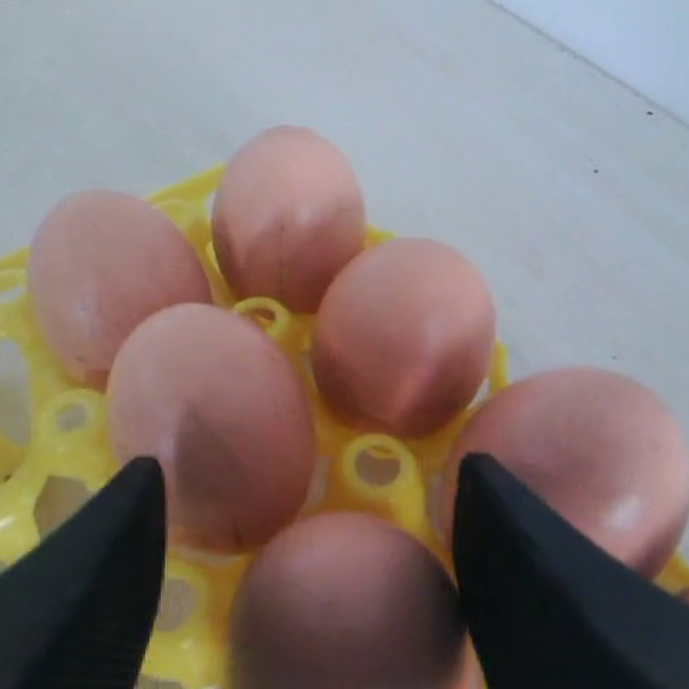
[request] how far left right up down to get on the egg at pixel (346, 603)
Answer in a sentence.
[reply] Pointing the fingers straight at the egg at pixel (346, 603) calls for a shift of 0.5 centimeters right and 0.6 centimeters down.
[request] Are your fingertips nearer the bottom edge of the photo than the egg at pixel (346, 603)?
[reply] No.
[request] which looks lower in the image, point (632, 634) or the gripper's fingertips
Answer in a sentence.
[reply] Point (632, 634) is lower in the image.
